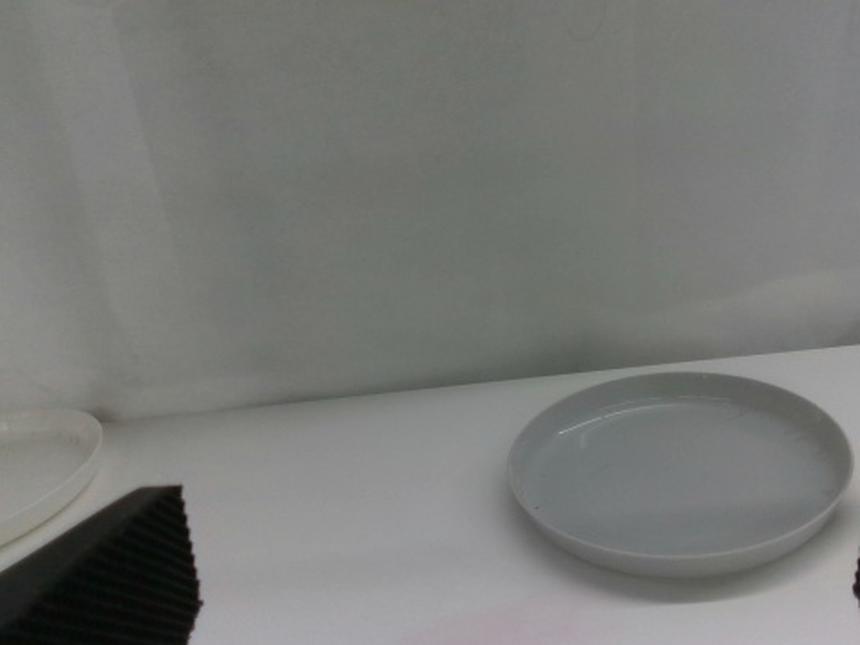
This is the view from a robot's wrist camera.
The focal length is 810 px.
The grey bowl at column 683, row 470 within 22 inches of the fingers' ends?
Yes
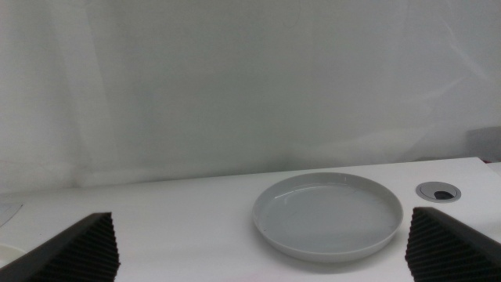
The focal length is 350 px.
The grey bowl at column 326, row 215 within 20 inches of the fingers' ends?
Yes
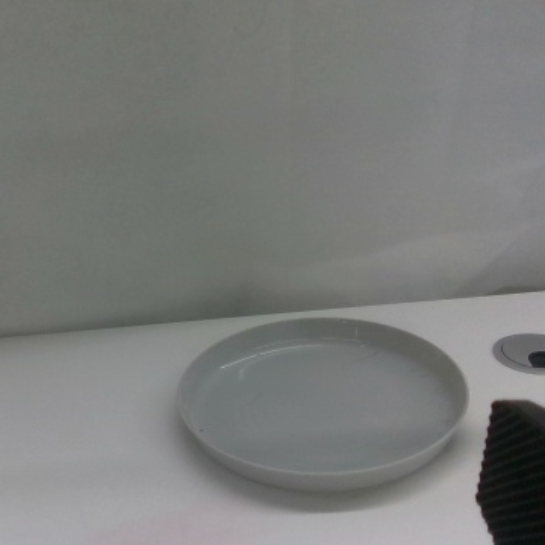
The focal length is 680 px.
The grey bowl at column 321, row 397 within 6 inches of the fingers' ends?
No
